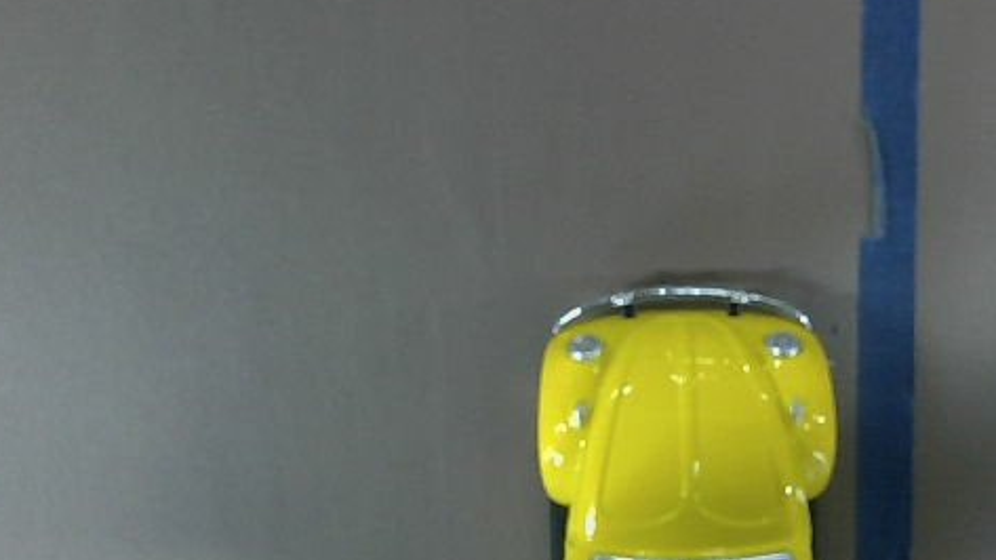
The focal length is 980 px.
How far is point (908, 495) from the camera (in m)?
0.177
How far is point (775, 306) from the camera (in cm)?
17.1
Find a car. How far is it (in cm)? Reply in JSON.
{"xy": [687, 398], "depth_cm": 14.5}
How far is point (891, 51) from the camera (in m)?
0.168
